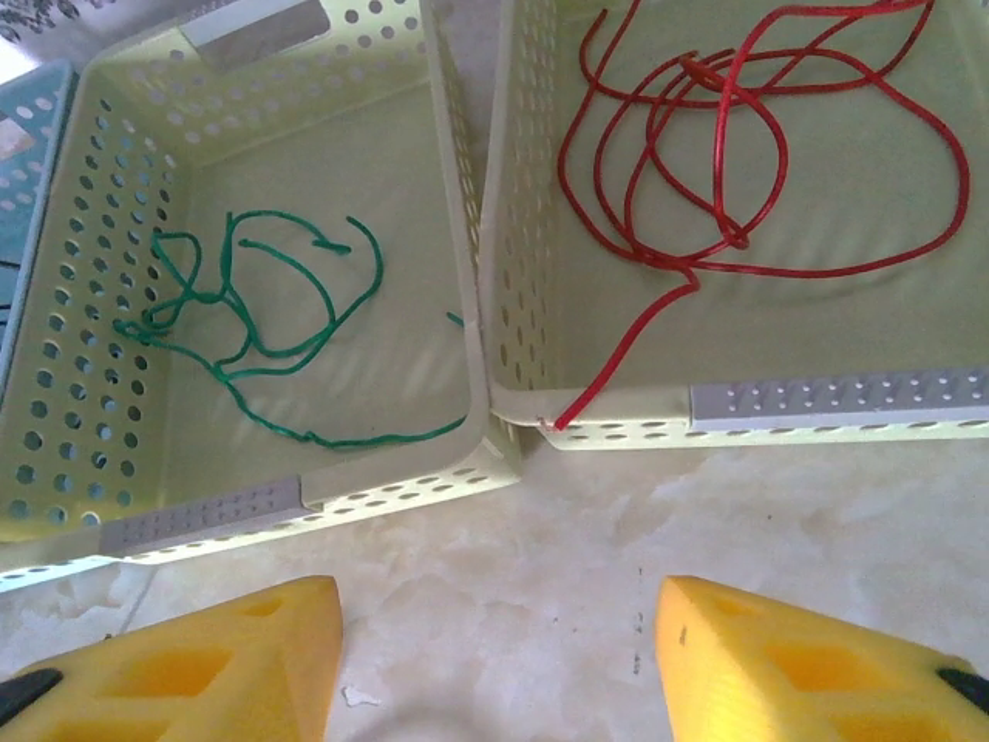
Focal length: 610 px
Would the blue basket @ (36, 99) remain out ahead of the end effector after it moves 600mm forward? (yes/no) no
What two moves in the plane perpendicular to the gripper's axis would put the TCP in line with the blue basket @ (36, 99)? left by 273mm, then up by 66mm
